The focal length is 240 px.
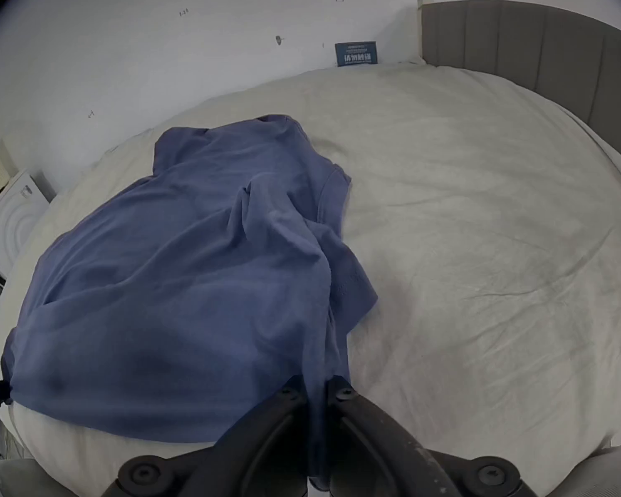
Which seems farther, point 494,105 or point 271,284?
point 494,105

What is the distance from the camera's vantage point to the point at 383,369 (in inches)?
4.16

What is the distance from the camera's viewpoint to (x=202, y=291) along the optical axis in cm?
15.3

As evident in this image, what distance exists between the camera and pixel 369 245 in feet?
0.510

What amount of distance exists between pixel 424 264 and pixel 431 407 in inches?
3.39

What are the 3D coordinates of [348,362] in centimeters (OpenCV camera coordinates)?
(1.9, 5.9, 11.2)

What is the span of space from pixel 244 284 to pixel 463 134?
0.300 metres

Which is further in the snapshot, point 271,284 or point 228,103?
point 228,103

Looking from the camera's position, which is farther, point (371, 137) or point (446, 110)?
point (446, 110)

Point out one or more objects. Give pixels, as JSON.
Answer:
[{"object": "grey headboard", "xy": [572, 63]}]

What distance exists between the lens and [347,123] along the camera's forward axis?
28.7cm

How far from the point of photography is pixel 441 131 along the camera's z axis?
24.4 centimetres

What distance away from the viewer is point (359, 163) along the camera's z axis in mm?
218

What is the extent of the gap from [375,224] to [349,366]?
10.0cm

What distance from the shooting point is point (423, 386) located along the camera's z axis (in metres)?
0.095

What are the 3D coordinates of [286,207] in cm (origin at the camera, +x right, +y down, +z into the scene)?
(-1.7, -2.9, 16.3)

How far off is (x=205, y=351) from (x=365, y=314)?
100 millimetres

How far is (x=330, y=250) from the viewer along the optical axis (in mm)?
144
